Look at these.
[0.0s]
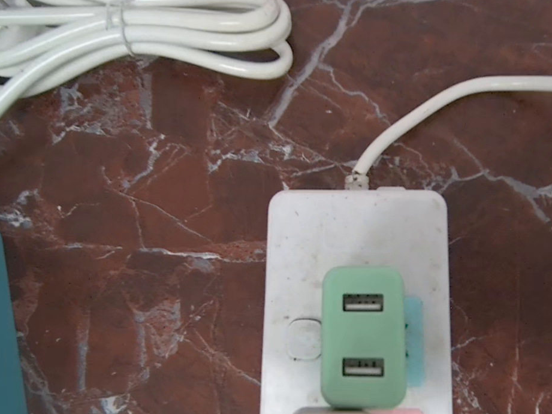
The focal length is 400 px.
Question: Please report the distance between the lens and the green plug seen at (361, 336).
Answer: 0.117 meters.

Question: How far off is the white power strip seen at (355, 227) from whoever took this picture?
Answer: 0.172 meters.

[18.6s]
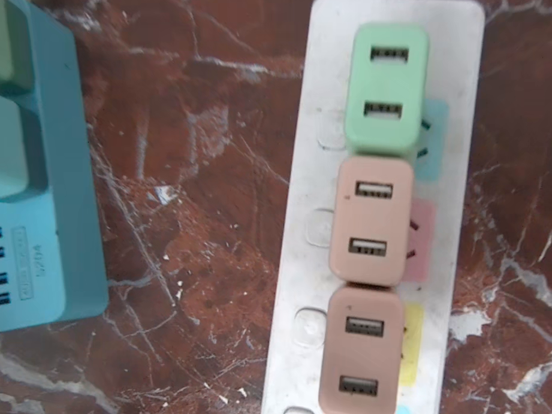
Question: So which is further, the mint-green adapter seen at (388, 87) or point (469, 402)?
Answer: Point (469, 402).

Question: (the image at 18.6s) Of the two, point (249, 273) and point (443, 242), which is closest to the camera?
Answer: Point (443, 242).

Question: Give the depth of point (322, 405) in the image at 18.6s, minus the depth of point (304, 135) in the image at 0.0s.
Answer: -0.094 meters.

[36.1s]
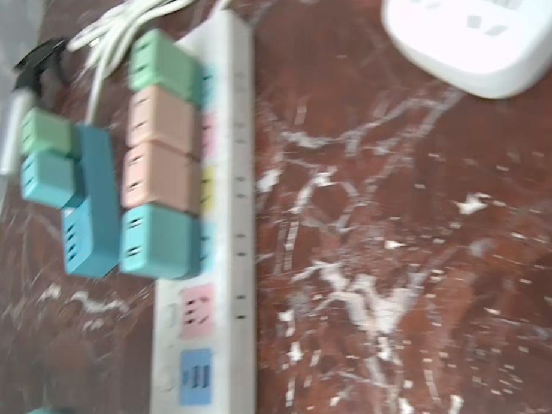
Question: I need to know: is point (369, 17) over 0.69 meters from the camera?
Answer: Nope.

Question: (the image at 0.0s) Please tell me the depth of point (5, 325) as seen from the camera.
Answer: 0.219 meters.

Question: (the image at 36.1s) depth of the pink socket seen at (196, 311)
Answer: 0.294 meters.

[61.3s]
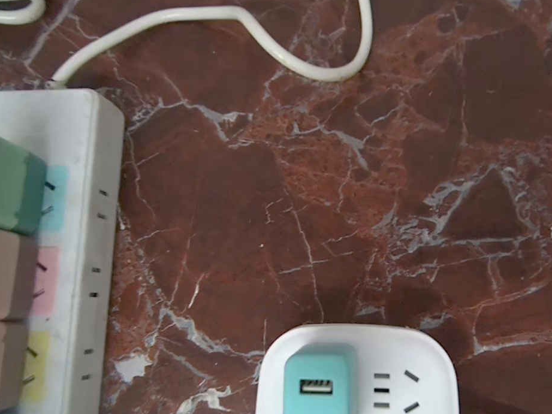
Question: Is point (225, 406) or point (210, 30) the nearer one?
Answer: Point (225, 406).

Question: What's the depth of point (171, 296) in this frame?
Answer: 0.250 meters.

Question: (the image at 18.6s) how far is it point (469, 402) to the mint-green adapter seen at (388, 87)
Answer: 0.147 meters.

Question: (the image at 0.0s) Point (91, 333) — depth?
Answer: 0.216 meters.

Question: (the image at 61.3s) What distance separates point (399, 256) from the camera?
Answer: 0.224 meters.

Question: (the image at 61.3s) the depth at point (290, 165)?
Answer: 0.251 meters.

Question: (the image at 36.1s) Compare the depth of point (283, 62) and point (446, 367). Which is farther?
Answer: Point (283, 62).

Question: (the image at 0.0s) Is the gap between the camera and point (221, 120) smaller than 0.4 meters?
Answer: Yep.

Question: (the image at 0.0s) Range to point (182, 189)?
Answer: 0.227 meters.

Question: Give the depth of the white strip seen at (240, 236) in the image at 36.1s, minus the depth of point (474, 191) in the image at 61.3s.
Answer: 0.081 meters.

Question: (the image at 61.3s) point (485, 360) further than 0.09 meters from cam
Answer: Yep.

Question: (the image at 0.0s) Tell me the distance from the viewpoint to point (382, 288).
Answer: 0.120 meters.

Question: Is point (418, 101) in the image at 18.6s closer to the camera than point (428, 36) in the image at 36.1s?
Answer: Yep.

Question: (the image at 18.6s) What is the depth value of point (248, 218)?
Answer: 0.225 meters.

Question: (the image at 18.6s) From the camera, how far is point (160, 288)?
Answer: 0.233 meters.

